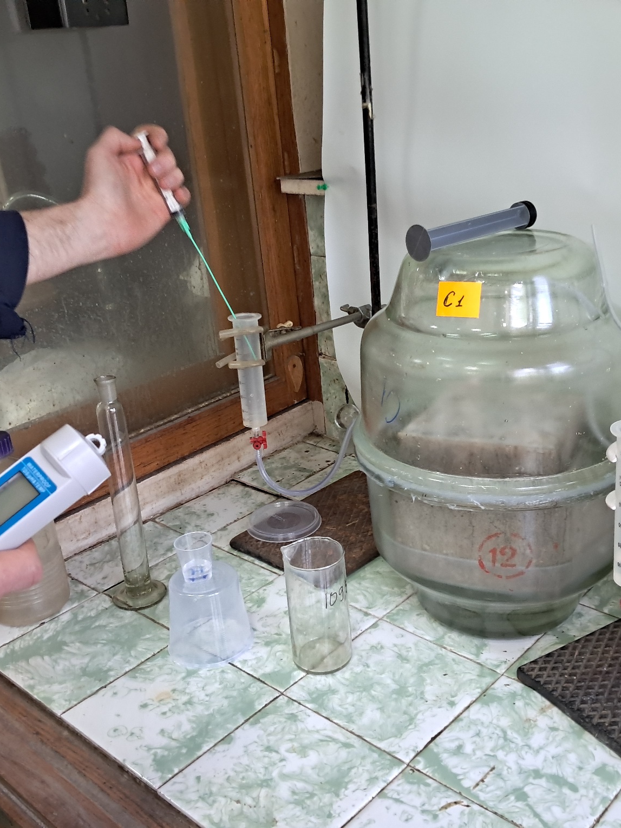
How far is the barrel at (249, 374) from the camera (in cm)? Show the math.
Edges: (246, 312), (257, 428)
Physical size: about 13.7 cm
Size in pixels = sqrt((257 - 246)^2 + (428 - 312)^2) = 117 px
Focal length: about 860 px
Distance = focal length * physical size / size in pixels = 860 * 13.7 / 117 = 100.7 cm
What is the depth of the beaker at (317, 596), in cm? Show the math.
Edges: (312, 536), (323, 673)
Physical size: about 13.7 cm
Size in pixels = sqrt((323 - 312)^2 + (673 - 536)^2) = 137 px
Distance = focal length * physical size / size in pixels = 860 * 13.7 / 137 = 86.0 cm
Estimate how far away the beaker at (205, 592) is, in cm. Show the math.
Edges: (205, 531), (205, 667)
Physical size: about 14.1 cm
Size in pixels = 667 - 531 = 136 px
Distance = focal length * physical size / size in pixels = 860 * 14.1 / 136 = 89.2 cm
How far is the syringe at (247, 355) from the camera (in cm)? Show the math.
Edges: (246, 312), (256, 427)
Physical size: about 13.6 cm
Size in pixels = sqrt((256 - 246)^2 + (427 - 312)^2) = 115 px
Distance = focal length * physical size / size in pixels = 860 * 13.6 / 115 = 101.7 cm
